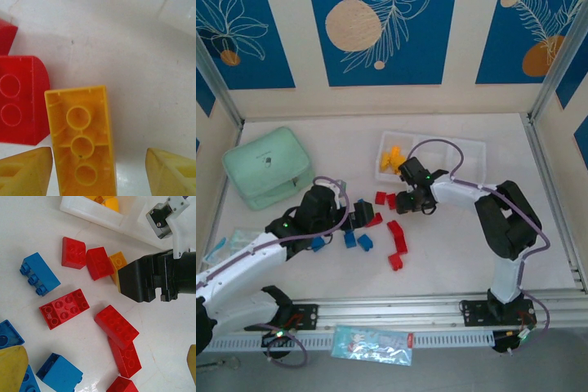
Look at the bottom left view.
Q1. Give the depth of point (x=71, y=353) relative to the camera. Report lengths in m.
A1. 0.225 m

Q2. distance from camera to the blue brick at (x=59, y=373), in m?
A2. 0.182 m

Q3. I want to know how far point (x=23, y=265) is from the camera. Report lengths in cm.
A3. 19.0 cm

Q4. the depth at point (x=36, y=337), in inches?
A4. 8.1 in

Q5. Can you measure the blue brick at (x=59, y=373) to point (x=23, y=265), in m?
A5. 0.132 m

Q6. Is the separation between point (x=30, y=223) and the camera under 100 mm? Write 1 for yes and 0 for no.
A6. 0

